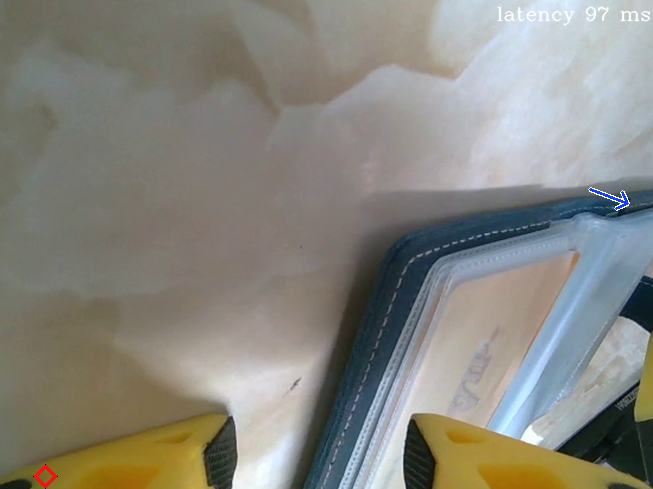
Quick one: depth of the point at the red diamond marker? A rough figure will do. 0.06 m.
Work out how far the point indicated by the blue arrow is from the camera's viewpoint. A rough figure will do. 0.14 m.
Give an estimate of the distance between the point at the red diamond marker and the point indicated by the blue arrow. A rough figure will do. 0.16 m.
